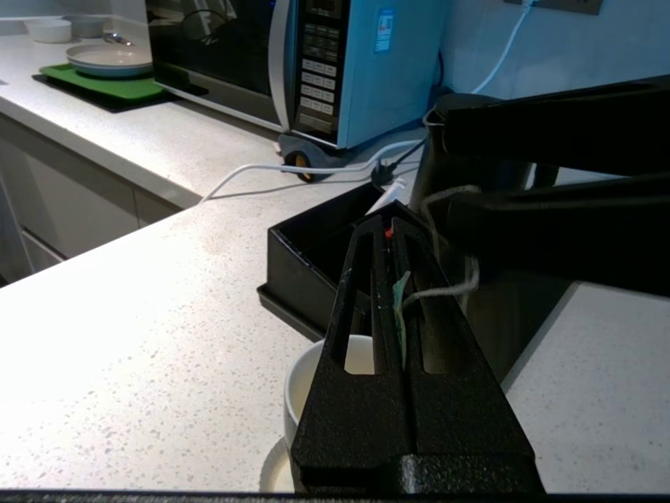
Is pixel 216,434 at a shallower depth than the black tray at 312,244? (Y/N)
Y
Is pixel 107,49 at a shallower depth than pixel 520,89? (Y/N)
N
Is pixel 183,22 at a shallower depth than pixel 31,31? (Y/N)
Y
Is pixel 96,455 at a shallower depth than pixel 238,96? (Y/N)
Y
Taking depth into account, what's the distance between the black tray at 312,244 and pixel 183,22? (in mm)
~643mm
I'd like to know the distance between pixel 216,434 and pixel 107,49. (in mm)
~1065mm
